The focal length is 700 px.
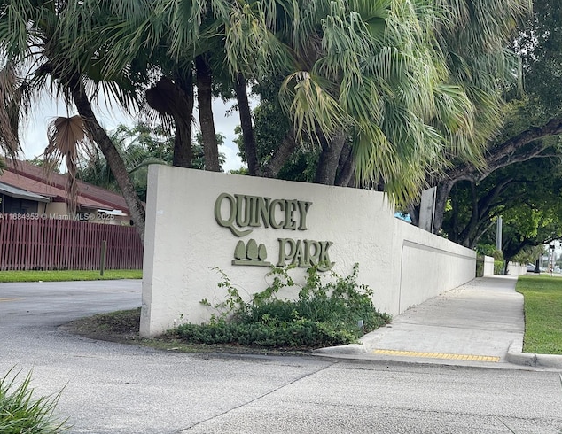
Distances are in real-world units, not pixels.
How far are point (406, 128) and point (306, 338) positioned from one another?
309 centimetres

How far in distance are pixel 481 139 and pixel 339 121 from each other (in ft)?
14.3

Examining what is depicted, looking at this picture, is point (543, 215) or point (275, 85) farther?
point (543, 215)

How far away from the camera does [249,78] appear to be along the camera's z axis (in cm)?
1122

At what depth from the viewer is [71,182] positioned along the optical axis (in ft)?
33.8

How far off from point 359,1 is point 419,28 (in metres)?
0.90

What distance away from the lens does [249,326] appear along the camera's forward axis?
31.6 feet

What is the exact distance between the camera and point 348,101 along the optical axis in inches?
353

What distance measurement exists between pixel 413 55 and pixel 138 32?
357cm

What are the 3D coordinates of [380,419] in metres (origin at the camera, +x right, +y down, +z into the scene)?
(0.81, 1.64, 5.66)

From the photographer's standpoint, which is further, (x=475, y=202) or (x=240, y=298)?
(x=475, y=202)

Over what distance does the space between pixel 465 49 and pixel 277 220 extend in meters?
4.32

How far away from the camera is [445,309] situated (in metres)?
15.7

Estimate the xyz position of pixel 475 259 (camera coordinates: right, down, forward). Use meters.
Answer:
(10.81, 2.34, 38.90)

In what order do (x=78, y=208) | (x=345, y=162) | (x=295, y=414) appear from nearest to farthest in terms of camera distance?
(x=295, y=414) → (x=345, y=162) → (x=78, y=208)

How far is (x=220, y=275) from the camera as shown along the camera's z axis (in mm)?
10179

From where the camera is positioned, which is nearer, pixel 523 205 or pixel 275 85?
pixel 275 85

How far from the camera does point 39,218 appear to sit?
2537cm

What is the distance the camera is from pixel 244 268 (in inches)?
410

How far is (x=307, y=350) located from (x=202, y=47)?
4.24 metres

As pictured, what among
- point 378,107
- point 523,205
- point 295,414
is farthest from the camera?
point 523,205

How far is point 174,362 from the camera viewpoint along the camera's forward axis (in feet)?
26.3

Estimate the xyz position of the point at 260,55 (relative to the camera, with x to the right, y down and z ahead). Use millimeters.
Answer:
(-263, -2046, 8853)
